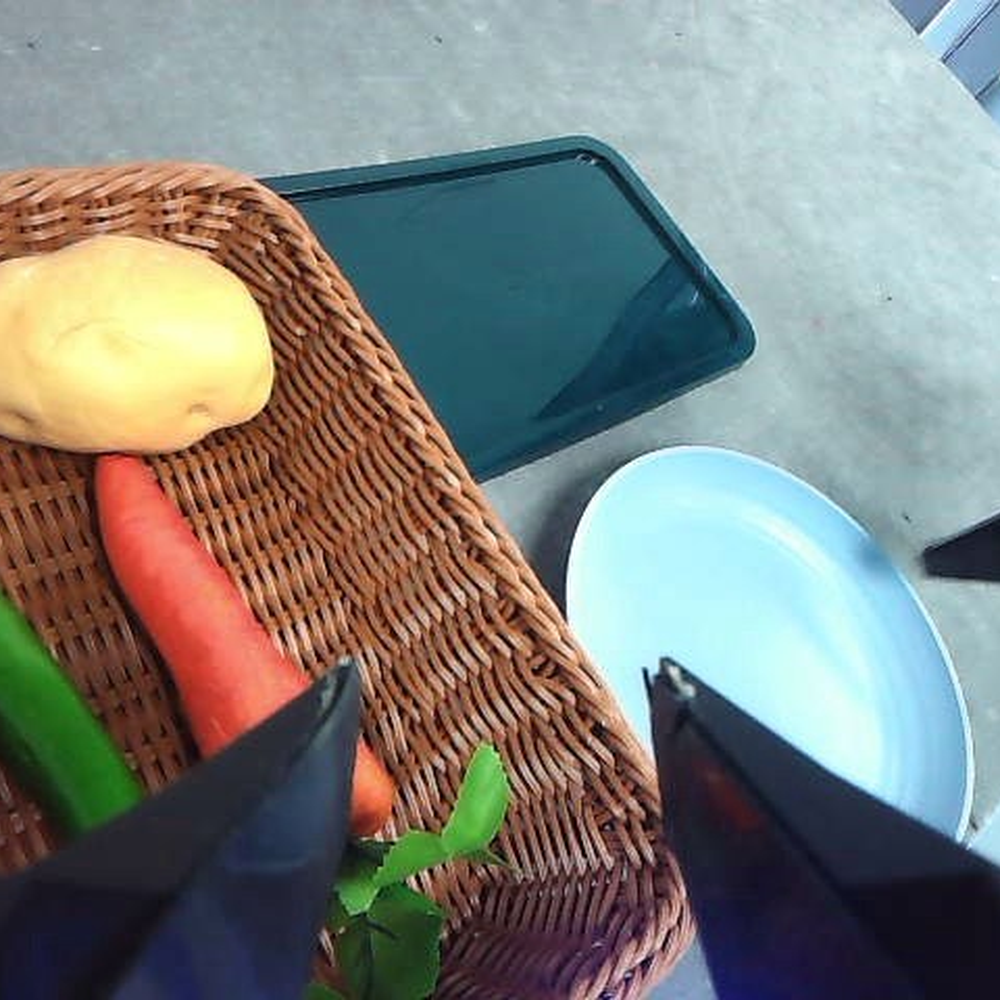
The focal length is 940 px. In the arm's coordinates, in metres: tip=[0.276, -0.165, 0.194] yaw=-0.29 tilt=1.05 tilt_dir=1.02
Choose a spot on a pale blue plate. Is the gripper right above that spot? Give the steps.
Pale blue plate: at (711, 561)
Going straight down, the gripper lands at: (241, 952)
Error right in the picture: about 0.182 m
Error up in the picture: about 0.175 m
Picture right, in the arm's axes = (cos(yaw), sin(yaw)) = (cos(-0.29), sin(-0.29)) = (0.958, -0.286)
Picture up, in the arm's axes = (-sin(yaw), cos(yaw)) = (0.286, 0.958)
Move = error right * picture right + error up * picture up = 0.182 * (0.958, -0.286) + 0.175 * (0.286, 0.958) = (0.224, 0.116) m
New position = tip + move = (0.276, -0.165) + (0.224, 0.116) = (0.500, -0.049) m
Distance to move = sqrt(0.224^2 + 0.116^2) = 0.252 m
Lined up (within 0.02 m)? 0.252 >= 0.02, so no
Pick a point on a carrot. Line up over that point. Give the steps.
Carrot: at (234, 676)
Going straight down, the gripper lands at: (241, 952)
Error right in the picture: about -0.022 m
Error up in the picture: about 0.058 m
Picture right, in the arm's axes = (cos(yaw), sin(yaw)) = (cos(-0.29), sin(-0.29)) = (0.958, -0.286)
Picture up, in the arm's axes = (-sin(yaw), cos(yaw)) = (0.286, 0.958)
Move = error right * picture right + error up * picture up = -0.022 * (0.958, -0.286) + 0.058 * (0.286, 0.958) = (-0.004, 0.062) m
New position = tip + move = (0.276, -0.165) + (-0.004, 0.062) = (0.272, -0.103) m
Distance to move = sqrt((-0.004)^2 + 0.062^2) = 0.062 m
Lined up to begin with (within 0.02 m)? 0.062 >= 0.02, so no
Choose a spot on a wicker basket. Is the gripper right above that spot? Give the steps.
Wicker basket: at (355, 532)
Going straight down, the gripper lands at: (241, 952)
Error right in the picture: about 0.011 m
Error up in the picture: about 0.125 m
Picture right, in the arm's axes = (cos(yaw), sin(yaw)) = (cos(-0.29), sin(-0.29)) = (0.958, -0.286)
Picture up, in the arm's axes = (-sin(yaw), cos(yaw)) = (0.286, 0.958)
Move = error right * picture right + error up * picture up = 0.011 * (0.958, -0.286) + 0.125 * (0.286, 0.958) = (0.046, 0.117) m
New position = tip + move = (0.276, -0.165) + (0.046, 0.117) = (0.322, -0.048) m
Distance to move = sqrt(0.046^2 + 0.117^2) = 0.126 m
Lined up (within 0.02 m)? 0.126 >= 0.02, so no
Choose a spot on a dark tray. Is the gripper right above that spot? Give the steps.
Dark tray: at (530, 282)
Going straight down, the gripper lands at: (241, 952)
Error right in the picture: about 0.088 m
Error up in the picture: about 0.307 m
Picture right, in the arm's axes = (cos(yaw), sin(yaw)) = (cos(-0.29), sin(-0.29)) = (0.958, -0.286)
Picture up, in the arm's axes = (-sin(yaw), cos(yaw)) = (0.286, 0.958)
Move = error right * picture right + error up * picture up = 0.088 * (0.958, -0.286) + 0.307 * (0.286, 0.958) = (0.172, 0.269) m
New position = tip + move = (0.276, -0.165) + (0.172, 0.269) = (0.448, 0.104) m
Distance to move = sqrt(0.172^2 + 0.269^2) = 0.319 m
Lined up (within 0.02 m)? 0.319 >= 0.02, so no
